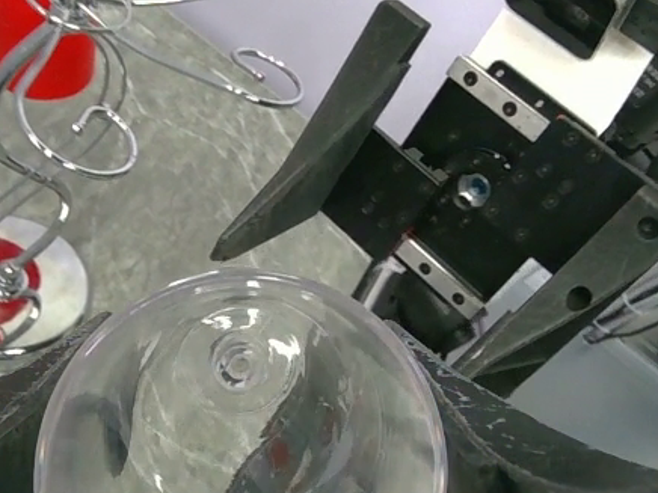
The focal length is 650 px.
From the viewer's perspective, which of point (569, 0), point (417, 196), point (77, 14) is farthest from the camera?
point (77, 14)

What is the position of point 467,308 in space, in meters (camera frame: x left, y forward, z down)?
(-0.061, 0.294, 0.027)

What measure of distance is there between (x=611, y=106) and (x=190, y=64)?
26.64 inches

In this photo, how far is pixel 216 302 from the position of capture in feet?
0.372

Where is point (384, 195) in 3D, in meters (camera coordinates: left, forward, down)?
(-0.024, 0.290, -0.022)

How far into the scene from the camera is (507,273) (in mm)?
283

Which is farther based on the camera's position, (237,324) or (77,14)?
(77,14)

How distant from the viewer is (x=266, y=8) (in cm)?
86.3

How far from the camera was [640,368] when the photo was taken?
955 mm

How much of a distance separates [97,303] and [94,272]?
3.4 centimetres

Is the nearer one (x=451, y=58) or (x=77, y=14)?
(x=77, y=14)

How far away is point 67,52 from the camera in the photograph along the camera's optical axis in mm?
438

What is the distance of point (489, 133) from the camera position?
0.271 meters

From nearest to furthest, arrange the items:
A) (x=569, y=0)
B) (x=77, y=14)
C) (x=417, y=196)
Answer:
(x=569, y=0), (x=417, y=196), (x=77, y=14)

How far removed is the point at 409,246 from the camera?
0.295 meters

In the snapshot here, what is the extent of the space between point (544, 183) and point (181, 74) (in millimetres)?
644

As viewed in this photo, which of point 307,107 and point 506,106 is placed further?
point 307,107

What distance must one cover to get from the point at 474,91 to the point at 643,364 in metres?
0.835

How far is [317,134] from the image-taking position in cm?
25.8

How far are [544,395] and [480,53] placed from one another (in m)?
0.644

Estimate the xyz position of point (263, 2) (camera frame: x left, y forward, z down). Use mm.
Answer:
(88, 858, -323)

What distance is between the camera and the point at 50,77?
44.6cm

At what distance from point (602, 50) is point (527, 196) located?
0.059 meters
